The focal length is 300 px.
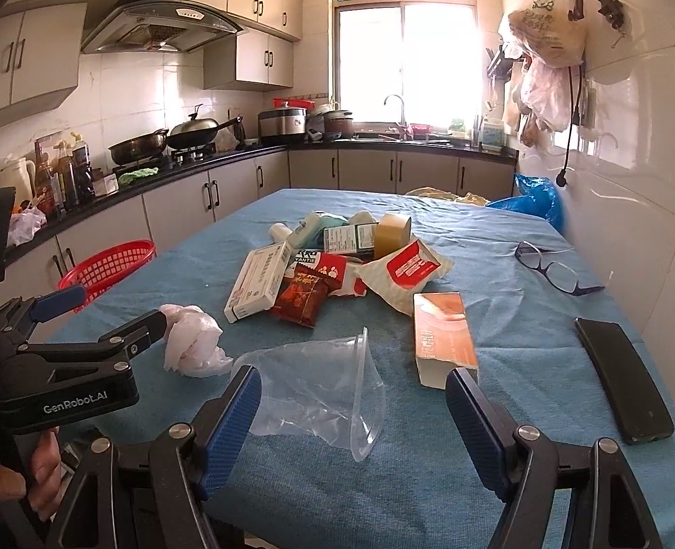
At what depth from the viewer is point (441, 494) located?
4.91 inches

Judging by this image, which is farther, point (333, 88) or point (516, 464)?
point (333, 88)

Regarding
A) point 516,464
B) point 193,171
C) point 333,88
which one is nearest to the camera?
point 516,464

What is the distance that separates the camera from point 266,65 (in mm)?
1777

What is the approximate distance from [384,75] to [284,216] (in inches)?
81.50

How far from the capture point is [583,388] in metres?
0.174

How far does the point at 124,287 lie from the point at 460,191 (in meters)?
1.703

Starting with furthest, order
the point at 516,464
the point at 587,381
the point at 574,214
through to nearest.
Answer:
the point at 574,214 → the point at 587,381 → the point at 516,464

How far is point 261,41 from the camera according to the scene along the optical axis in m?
1.618

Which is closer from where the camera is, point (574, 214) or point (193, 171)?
point (574, 214)

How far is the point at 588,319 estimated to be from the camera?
25.8 cm

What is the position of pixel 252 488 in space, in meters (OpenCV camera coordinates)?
(-0.050, 0.120, 0.134)

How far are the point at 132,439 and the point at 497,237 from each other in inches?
22.76

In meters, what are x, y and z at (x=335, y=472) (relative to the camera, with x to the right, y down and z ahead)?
(-0.003, 0.113, 0.144)

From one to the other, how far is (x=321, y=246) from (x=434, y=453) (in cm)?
27.8

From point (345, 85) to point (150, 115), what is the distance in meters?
1.530

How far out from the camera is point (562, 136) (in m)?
0.720

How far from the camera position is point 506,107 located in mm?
1243

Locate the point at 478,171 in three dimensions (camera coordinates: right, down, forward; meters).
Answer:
(0.805, -0.605, 1.527)

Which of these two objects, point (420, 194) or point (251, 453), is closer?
point (251, 453)

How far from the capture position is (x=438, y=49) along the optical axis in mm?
1717

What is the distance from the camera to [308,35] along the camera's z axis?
1901 millimetres

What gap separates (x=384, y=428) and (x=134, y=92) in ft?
6.239
